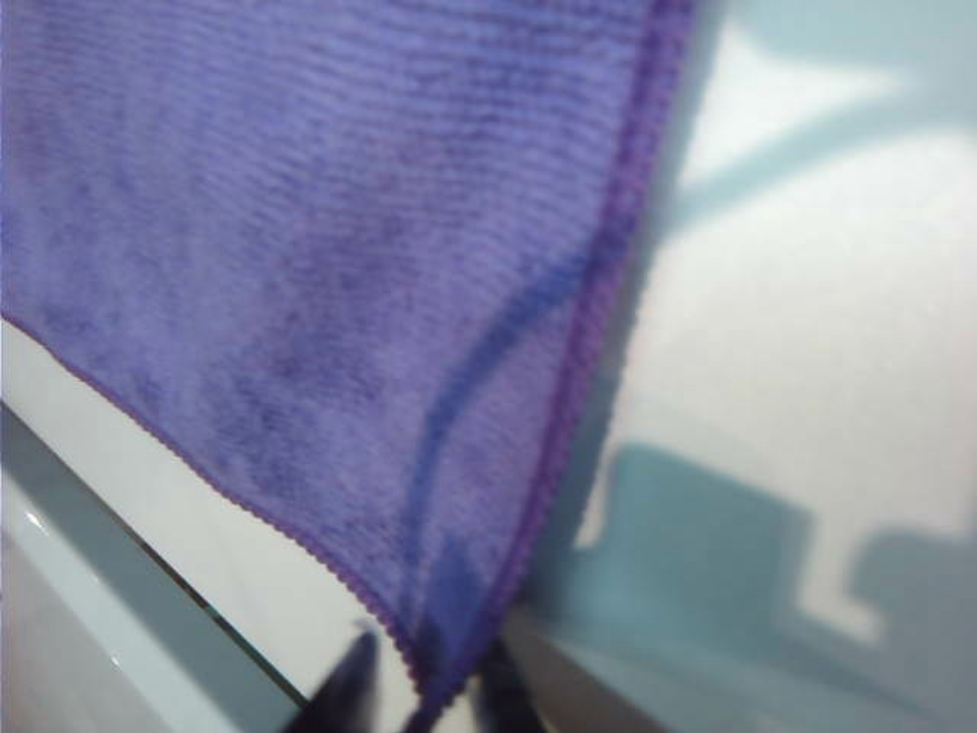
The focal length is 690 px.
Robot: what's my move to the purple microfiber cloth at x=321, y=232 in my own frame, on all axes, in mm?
16 to the left / 46 up / 30 forward
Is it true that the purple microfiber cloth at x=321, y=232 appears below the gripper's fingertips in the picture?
no
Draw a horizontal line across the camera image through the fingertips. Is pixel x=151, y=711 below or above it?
below
